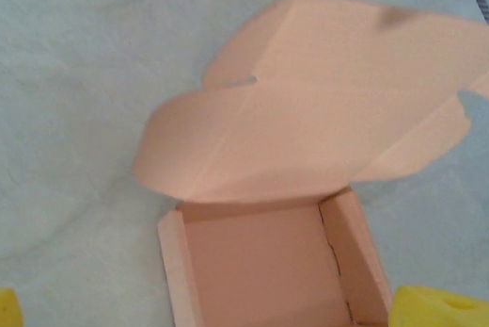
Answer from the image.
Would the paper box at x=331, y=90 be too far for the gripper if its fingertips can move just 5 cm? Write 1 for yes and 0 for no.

1

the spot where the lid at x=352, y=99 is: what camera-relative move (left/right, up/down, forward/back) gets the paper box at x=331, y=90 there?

right 1.4 cm, down 0.2 cm, forward 1.1 cm

